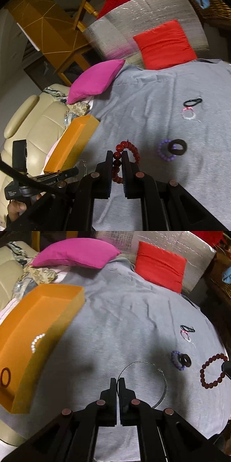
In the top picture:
line length the point at (x=131, y=217) to the cream sofa at (x=30, y=124) - 38.4 in.
est. distance the point at (x=34, y=82) to the point at (x=92, y=178) - 193.7 in.
depth of the point at (x=131, y=217) - 6.4 in.
the point at (x=34, y=82) depth estimate - 134.7 in.
camera distance difference the cream sofa at (x=30, y=124) vs the point at (x=75, y=187) - 26.5 in.
measured distance the point at (x=157, y=118) to the point at (x=172, y=173) - 7.3 in.
the point at (x=157, y=156) depth (from camera) - 9.6 in.
the point at (x=92, y=178) depth - 2.7 in.
